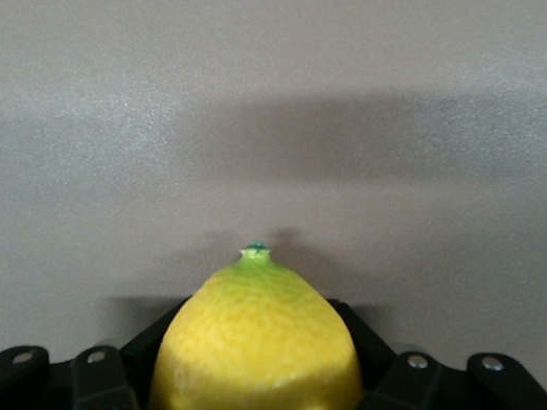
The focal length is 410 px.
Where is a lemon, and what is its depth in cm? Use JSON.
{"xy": [257, 345], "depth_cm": 10.3}
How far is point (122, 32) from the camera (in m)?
0.14
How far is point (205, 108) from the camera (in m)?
0.14
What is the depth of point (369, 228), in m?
0.14
